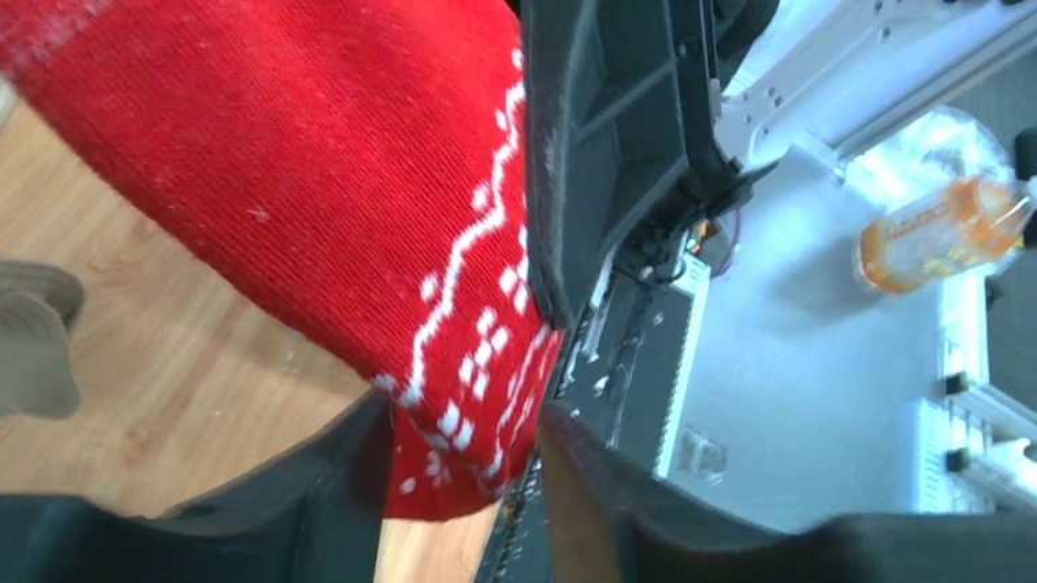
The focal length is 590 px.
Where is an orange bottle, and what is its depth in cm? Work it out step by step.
Position in the image: (958, 226)
Edge pixels: (935, 192), (963, 270)
Span in pixels = √((963 − 935)² + (270 − 192)²) = 83 px
Real span ≈ 9.8 cm
Distance from the camera = focal length × real span / span in pixels = 590 × 9.8 / 83 = 69.7 cm
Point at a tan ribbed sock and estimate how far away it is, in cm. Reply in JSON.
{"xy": [3, 304], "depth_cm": 40.9}
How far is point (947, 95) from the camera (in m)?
0.727
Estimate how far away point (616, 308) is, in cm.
61.3
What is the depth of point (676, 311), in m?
0.638
